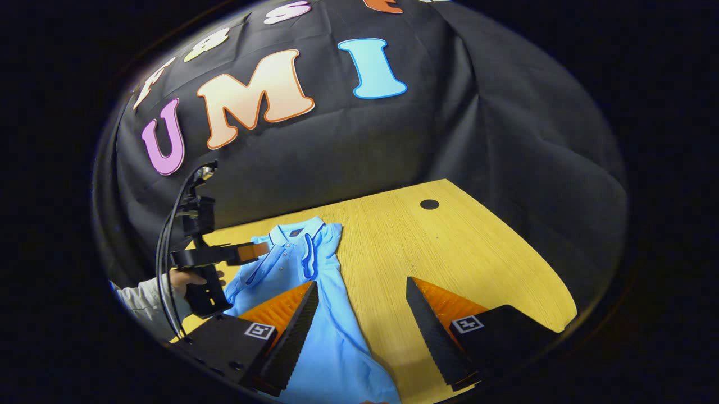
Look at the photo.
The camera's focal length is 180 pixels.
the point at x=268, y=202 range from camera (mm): 548
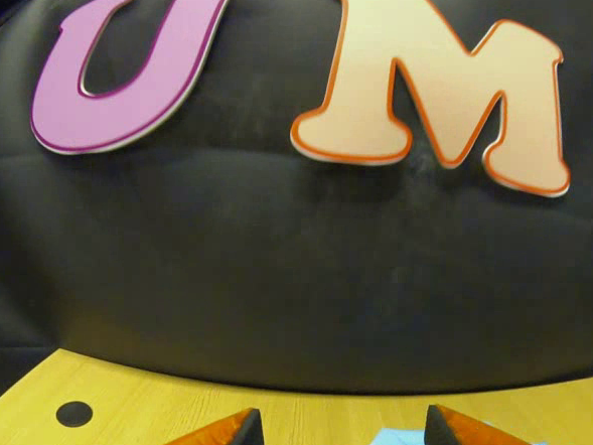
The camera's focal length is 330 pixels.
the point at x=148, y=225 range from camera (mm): 313
